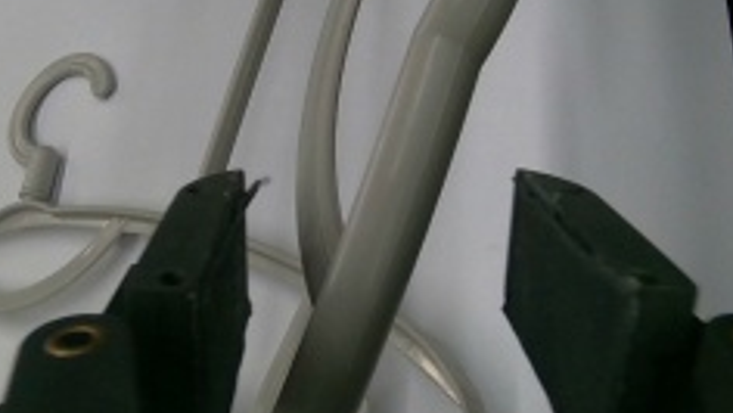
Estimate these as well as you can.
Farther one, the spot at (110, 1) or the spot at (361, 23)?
the spot at (110, 1)

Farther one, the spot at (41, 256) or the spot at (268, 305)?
the spot at (41, 256)

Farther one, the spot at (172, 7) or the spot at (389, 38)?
the spot at (172, 7)

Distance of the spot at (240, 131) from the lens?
~10.9 inches

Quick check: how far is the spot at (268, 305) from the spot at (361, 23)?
~4.7 inches

